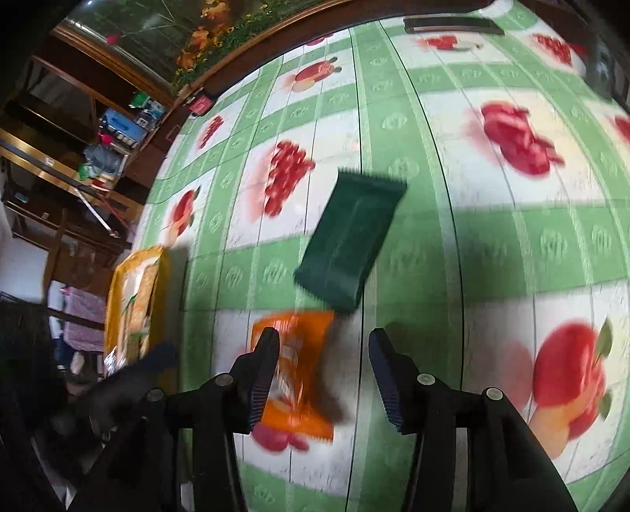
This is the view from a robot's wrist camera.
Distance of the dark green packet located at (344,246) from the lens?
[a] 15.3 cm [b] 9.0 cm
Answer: a
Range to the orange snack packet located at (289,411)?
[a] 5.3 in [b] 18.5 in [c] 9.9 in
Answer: a
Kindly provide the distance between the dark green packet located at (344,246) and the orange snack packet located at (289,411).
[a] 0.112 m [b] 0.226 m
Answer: a
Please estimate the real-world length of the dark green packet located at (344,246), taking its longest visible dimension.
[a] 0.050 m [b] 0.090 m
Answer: b
